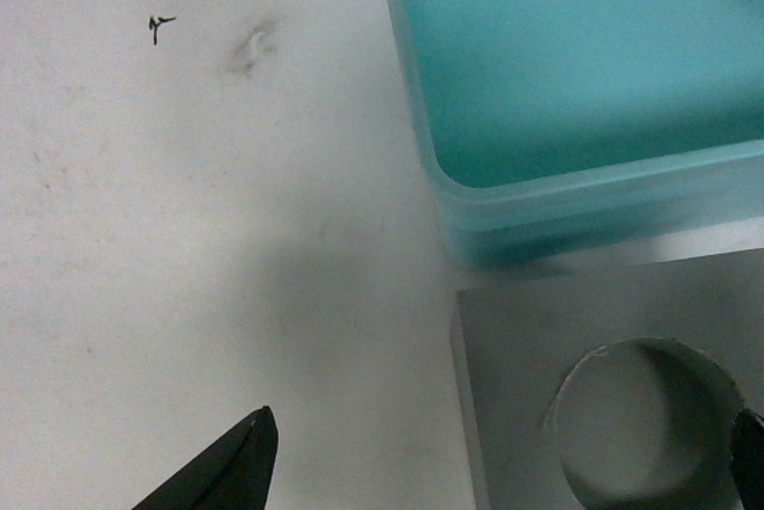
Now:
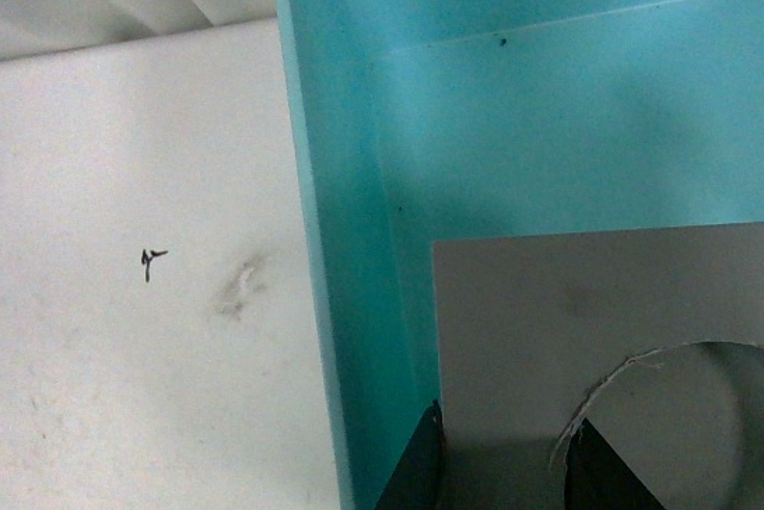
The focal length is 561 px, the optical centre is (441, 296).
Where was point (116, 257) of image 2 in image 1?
[122, 22]
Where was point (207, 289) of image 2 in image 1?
[217, 50]
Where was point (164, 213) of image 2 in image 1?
out of view
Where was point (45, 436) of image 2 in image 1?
[48, 186]
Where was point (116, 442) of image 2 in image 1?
[124, 189]
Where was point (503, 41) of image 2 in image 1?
out of view
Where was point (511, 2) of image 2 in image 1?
out of view
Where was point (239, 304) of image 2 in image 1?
[250, 63]
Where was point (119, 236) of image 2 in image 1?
[125, 4]
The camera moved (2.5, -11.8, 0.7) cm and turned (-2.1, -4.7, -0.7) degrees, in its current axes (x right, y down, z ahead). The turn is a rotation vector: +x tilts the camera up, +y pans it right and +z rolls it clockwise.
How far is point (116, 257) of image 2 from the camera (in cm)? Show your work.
Match in image 1: (122, 22)
Lens distortion: small
Corrected for the turn = (122, 22) rotated by (2.1, 4.7, 0.7) degrees = (178, 5)
Disparity in y = 5 - 257 = -252 px
Pixels from centre = 5 - 296 = -291 px
Depth = (focal length * move down - pixels from centre * move ahead) / disparity = (561 * (-11.8) - (-291) * 0.7) / (-252) = (-6619.8 - (-203.7)) / (-252) = -6416.1 / (-252) = 25.5 cm
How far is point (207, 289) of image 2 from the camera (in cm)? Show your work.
Match in image 1: (217, 50)
Lens distortion: small
Corrected for the turn = (217, 50) rotated by (2.1, 4.7, 0.7) degrees = (269, 30)
Disparity in y = 30 - 289 = -259 px
Pixels from centre = 30 - 296 = -266 px
Depth = (focal length * move down - pixels from centre * move ahead) / disparity = (561 * (-11.8) - (-266) * 0.7) / (-259) = (-6619.8 - (-186.2)) / (-259) = -6433.6 / (-259) = 24.8 cm
